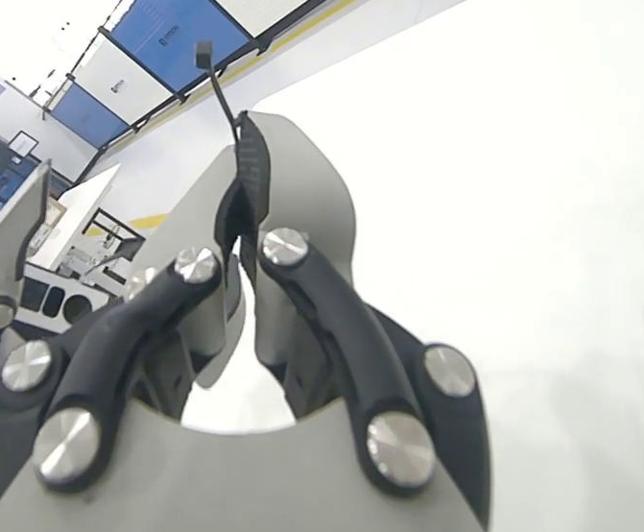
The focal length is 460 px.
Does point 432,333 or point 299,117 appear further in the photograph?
point 299,117

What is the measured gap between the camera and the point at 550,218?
27.6 centimetres

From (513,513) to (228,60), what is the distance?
331.6cm

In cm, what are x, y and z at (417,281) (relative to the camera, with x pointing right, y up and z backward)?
(6.3, -0.5, -31.7)

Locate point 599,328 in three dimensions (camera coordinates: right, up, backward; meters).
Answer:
(0.126, -0.023, -0.240)

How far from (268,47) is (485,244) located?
114.58 inches

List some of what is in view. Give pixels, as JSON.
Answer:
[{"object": "thin black zip tie", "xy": [213, 80]}]

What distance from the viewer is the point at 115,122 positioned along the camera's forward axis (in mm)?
4006

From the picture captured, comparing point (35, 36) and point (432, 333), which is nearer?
point (432, 333)

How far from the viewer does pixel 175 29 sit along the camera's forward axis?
9.334 feet

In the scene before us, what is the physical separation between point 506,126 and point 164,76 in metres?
3.700

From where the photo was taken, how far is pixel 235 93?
8.610ft

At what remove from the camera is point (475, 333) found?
0.910ft

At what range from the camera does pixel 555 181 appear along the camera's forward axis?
11.19 inches

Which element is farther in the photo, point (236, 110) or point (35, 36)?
point (35, 36)

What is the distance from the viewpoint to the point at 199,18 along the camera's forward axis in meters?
2.703

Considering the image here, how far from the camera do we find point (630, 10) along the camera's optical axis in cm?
29.9

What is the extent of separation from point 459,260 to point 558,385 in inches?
3.39
